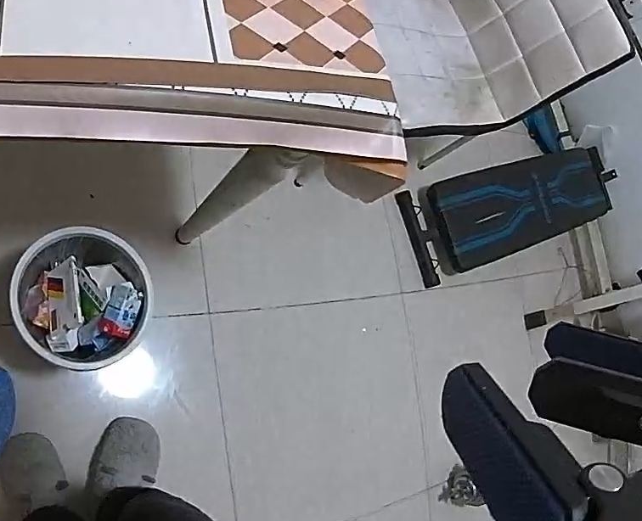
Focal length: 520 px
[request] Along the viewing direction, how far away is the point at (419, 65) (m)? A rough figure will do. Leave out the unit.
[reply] 1.2
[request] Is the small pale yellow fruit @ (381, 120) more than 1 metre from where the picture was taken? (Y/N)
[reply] Not visible.
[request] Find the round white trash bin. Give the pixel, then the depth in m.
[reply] (26, 327), 0.8 metres
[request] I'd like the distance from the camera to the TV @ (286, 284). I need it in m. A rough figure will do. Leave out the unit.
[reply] Not in the image.
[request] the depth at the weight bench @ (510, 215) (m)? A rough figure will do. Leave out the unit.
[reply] 1.6
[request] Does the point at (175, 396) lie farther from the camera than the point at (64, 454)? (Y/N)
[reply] Y.
